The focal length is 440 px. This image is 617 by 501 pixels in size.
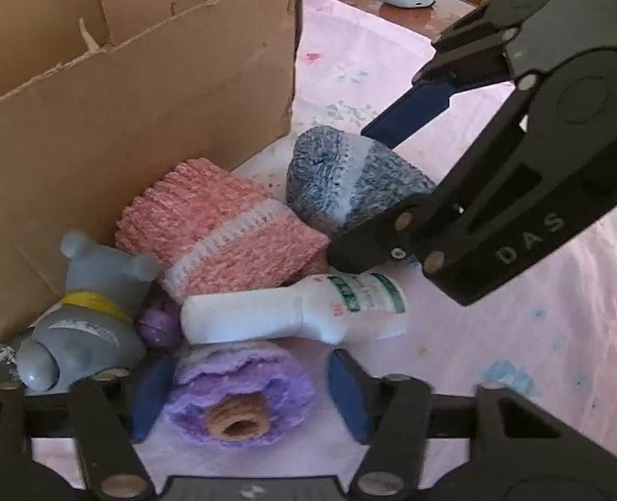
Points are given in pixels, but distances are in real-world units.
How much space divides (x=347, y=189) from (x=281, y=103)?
0.260 feet

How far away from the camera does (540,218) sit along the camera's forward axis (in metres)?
0.095

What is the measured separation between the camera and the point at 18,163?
0.395ft

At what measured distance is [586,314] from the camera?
19.5cm

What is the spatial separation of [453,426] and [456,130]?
22.9 centimetres

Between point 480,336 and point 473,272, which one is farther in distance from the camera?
point 480,336

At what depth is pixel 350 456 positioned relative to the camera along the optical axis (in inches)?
5.98

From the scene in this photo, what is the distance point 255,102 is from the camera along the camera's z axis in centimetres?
21.2

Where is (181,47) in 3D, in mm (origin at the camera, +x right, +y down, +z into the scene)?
(-47, -79, 150)

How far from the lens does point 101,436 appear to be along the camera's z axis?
6.9 cm

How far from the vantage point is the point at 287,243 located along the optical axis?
0.565 ft

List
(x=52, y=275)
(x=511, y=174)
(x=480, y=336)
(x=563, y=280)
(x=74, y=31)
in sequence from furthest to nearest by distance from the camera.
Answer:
1. (x=74, y=31)
2. (x=563, y=280)
3. (x=480, y=336)
4. (x=52, y=275)
5. (x=511, y=174)

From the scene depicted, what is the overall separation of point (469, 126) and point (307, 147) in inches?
5.70

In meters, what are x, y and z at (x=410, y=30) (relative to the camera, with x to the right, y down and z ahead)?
(0.099, -0.201, 0.360)

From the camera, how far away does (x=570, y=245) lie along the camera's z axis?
0.727 ft

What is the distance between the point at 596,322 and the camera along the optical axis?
192 millimetres

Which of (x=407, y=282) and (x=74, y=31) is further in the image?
(x=74, y=31)

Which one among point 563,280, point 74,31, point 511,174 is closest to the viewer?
point 511,174

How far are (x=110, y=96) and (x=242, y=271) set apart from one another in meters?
0.081

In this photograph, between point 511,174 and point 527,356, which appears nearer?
point 511,174

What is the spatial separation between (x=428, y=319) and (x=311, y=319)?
0.222 feet

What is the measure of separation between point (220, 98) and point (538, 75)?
0.442 ft

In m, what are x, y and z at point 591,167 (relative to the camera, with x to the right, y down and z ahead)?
(0.068, -0.019, 0.086)
